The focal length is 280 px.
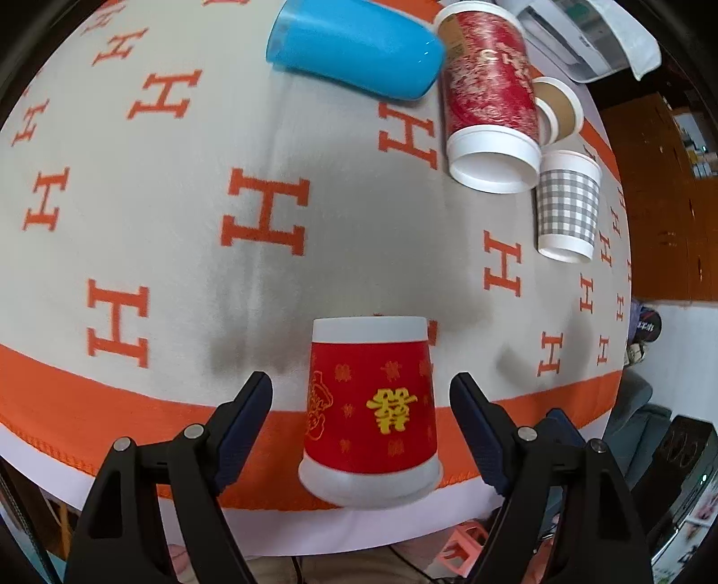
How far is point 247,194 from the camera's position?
134 mm

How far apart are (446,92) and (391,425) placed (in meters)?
0.211

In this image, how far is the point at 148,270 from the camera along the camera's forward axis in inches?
4.60

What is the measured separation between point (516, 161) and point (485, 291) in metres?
0.096

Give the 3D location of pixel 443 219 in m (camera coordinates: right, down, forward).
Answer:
(0.058, -0.058, 0.175)

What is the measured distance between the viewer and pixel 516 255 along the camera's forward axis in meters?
0.201

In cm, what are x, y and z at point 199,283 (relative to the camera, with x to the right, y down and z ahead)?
(-8.3, -1.1, 12.8)

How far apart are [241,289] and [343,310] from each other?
0.057m

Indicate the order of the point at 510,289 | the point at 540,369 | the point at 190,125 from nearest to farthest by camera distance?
the point at 190,125
the point at 510,289
the point at 540,369

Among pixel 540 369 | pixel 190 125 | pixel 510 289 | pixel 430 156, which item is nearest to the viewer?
pixel 190 125

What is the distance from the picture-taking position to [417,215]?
6.61 inches

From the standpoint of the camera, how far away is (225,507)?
13.1 cm

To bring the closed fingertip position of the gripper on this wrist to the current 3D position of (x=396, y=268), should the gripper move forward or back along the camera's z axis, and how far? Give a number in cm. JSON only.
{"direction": "forward", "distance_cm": 3.4}

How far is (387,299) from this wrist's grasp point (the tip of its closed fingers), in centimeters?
5.3

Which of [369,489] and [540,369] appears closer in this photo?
[369,489]

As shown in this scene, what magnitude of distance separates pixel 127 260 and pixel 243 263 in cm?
7.1

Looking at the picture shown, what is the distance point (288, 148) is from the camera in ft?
0.457

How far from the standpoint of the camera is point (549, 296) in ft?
0.724

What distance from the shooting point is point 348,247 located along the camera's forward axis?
154 millimetres

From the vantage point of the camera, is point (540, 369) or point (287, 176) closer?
point (287, 176)

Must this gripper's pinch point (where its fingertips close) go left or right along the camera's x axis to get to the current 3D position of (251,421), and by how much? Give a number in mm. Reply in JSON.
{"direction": "left", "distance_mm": 39}

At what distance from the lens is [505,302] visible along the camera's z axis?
19.7cm

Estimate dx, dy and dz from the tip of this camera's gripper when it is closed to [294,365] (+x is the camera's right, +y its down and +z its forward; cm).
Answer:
(-3.4, -0.2, 1.5)

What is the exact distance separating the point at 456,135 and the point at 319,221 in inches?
3.99

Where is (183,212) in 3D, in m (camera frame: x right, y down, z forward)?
(-0.094, -0.050, 0.122)

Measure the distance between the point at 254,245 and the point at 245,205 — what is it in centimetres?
2.3

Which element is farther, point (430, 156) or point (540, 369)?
point (540, 369)
